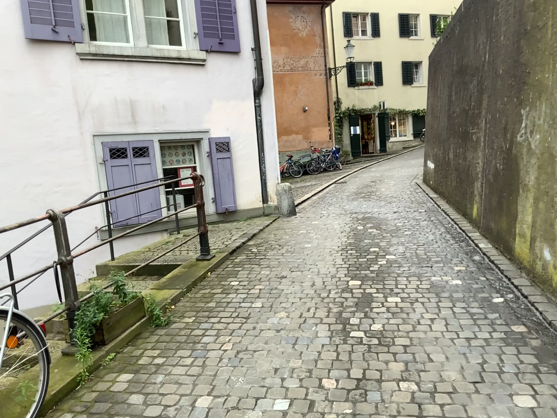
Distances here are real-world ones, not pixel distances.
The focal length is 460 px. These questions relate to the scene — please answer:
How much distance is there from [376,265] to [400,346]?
5.31ft

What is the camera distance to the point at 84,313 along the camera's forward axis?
2.95m

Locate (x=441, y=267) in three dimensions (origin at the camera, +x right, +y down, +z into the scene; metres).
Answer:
(1.54, 0.54, 4.22)

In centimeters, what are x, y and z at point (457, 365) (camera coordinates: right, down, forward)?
(103, 88, 257)

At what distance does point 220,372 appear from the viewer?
2711mm

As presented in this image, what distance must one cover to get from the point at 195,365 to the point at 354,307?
4.29 ft

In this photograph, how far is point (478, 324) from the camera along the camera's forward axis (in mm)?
3055

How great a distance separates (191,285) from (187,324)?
0.85 m

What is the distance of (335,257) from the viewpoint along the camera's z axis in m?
4.83

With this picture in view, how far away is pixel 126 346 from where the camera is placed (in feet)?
10.3

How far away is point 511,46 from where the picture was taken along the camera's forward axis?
14.9 ft

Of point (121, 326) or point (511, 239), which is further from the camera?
point (511, 239)

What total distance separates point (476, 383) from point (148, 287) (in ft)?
8.54

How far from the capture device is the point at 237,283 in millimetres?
4250

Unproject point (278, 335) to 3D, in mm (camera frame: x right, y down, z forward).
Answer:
(32, 858, 3125)

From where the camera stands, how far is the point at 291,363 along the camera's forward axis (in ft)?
9.00

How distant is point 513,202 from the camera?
4.27m

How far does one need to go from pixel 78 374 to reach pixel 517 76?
4418mm

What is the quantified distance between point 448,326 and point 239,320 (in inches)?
57.8
